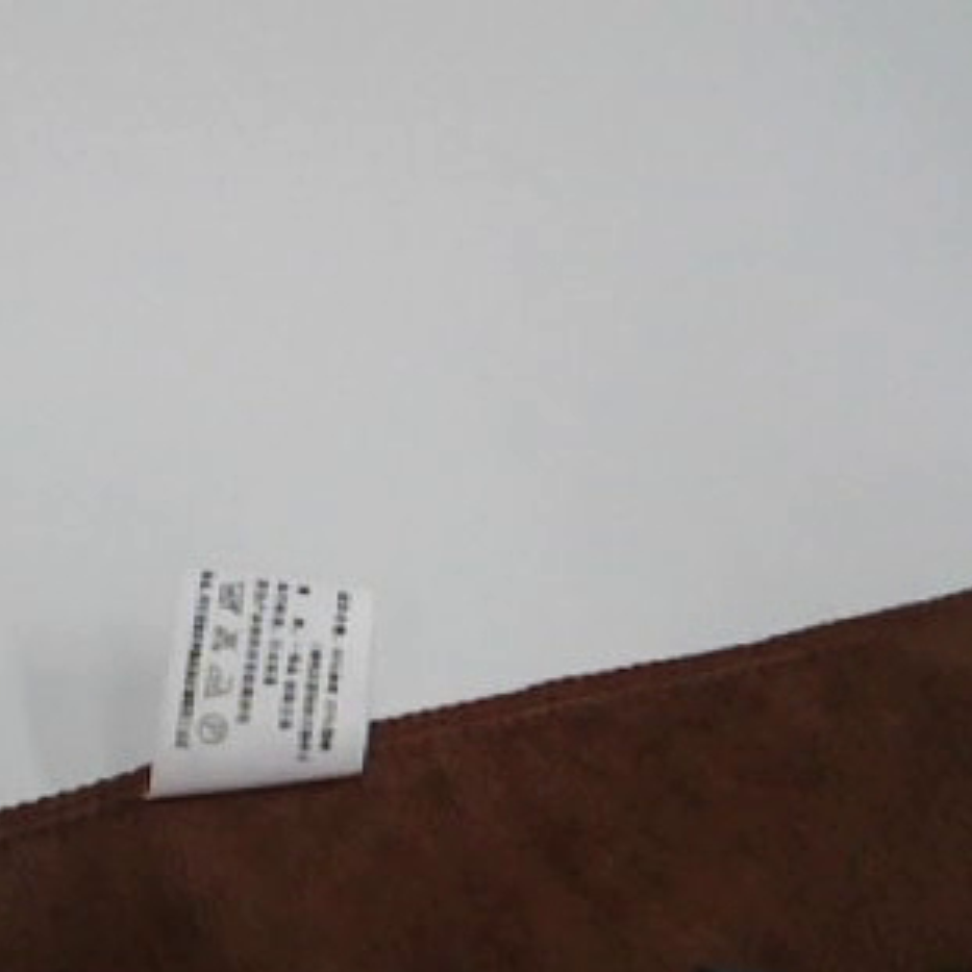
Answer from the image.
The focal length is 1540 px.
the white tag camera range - 7.8 in.
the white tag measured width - 1.0 in.
